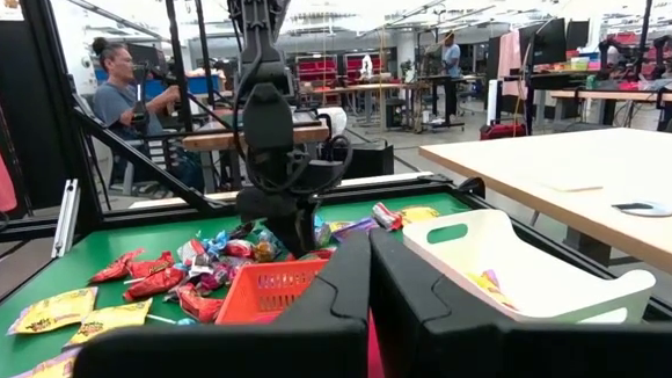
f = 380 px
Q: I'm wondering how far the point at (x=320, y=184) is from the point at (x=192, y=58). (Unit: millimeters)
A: ~4307 millimeters
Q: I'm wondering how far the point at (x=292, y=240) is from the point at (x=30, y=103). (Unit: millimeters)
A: ~3762 millimeters
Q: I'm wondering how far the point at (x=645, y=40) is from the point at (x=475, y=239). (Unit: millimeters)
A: ~3866 millimeters
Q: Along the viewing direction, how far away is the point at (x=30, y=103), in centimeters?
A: ~314.6 centimeters
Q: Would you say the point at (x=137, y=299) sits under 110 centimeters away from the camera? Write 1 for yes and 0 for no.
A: 1
